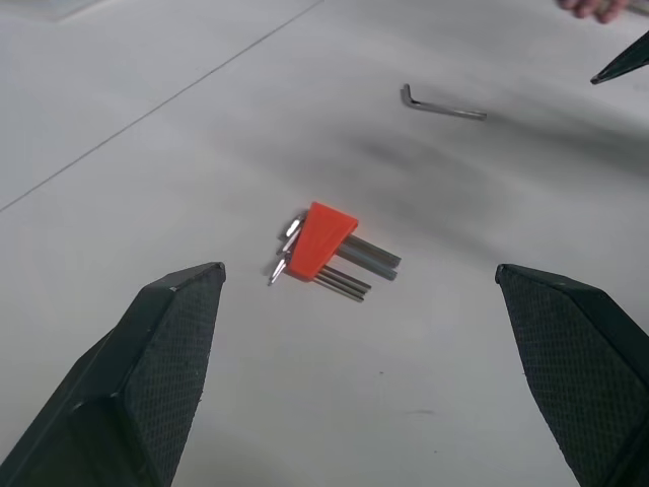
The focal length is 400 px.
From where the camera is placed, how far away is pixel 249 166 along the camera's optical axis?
25.2 cm

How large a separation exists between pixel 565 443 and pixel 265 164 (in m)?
0.22

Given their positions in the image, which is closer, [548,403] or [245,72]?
[548,403]

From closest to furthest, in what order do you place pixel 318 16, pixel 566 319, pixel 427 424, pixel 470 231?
pixel 566 319
pixel 427 424
pixel 470 231
pixel 318 16

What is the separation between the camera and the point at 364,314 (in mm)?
203

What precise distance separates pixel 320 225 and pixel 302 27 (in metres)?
0.24

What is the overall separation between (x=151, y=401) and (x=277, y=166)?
0.21 meters

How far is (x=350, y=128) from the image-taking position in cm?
28.5

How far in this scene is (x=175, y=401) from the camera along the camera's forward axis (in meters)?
0.07

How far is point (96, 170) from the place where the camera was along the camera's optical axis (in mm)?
238

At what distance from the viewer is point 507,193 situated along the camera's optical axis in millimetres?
259

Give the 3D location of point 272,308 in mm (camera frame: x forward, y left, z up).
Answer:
(198, 26, -31)

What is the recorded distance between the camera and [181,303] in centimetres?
7.3

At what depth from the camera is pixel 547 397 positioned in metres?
0.08

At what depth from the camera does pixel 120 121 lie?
265 millimetres

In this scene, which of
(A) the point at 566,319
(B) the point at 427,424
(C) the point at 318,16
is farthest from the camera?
(C) the point at 318,16

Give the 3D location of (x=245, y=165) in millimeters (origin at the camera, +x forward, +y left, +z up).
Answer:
(252, 49, 50)

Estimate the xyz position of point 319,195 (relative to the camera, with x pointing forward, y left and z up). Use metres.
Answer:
(0.245, 0.003, 0.030)

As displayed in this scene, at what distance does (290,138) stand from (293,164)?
26 millimetres

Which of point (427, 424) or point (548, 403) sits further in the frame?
point (427, 424)

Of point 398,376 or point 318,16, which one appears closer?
point 398,376

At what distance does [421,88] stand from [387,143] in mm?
77
